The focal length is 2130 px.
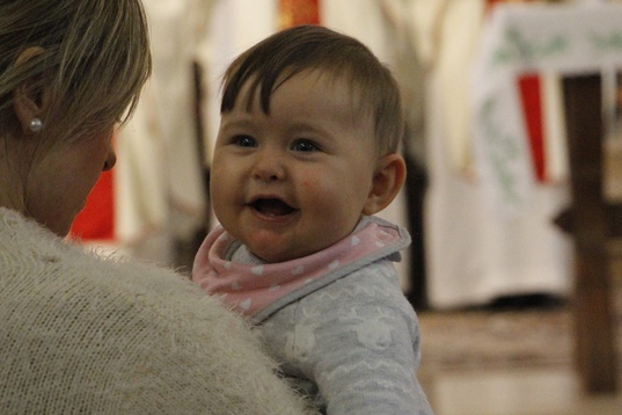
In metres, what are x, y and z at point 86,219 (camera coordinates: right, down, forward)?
(-1.12, 0.06, 10.60)

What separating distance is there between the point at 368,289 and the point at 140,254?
29.5 ft

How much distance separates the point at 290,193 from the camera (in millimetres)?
2278

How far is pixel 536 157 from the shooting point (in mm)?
10360

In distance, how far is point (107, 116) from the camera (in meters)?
2.05

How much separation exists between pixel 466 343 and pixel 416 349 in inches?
281

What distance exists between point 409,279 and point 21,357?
30.6 ft

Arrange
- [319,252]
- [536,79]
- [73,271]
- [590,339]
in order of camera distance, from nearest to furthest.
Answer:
[73,271] < [319,252] < [590,339] < [536,79]

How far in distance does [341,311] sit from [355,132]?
0.29 metres

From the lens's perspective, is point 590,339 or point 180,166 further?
point 180,166

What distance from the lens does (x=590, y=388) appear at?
7026 millimetres

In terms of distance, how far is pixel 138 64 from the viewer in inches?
81.6

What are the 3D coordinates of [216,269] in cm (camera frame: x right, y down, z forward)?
(-11, 7, 241)

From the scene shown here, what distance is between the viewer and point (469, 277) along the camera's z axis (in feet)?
35.3

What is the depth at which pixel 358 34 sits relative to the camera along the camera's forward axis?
33.1 feet

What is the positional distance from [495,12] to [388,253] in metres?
4.53

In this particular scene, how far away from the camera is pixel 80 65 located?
6.44ft

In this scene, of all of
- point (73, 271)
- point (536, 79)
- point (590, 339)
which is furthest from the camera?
point (536, 79)

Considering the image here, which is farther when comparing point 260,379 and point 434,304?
point 434,304

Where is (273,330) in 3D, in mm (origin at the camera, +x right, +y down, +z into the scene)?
(-38, 126, 2169)

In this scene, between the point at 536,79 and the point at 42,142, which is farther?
the point at 536,79

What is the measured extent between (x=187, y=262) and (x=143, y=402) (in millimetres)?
9860

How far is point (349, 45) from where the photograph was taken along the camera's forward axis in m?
2.37
